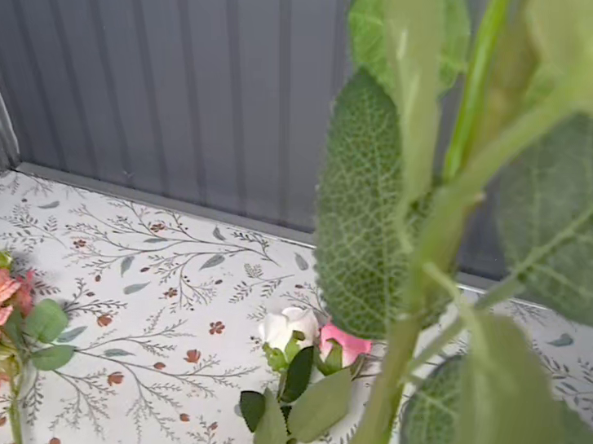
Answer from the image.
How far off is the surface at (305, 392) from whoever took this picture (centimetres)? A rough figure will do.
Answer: 46 centimetres.
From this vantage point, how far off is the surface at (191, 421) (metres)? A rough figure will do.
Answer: 0.46 metres.
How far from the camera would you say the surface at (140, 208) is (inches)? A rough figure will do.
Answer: 27 inches.
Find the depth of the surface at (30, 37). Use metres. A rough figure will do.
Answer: 0.68 metres.
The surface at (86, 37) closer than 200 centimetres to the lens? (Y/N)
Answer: Y.
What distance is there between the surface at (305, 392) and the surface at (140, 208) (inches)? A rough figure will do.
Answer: 13 inches.
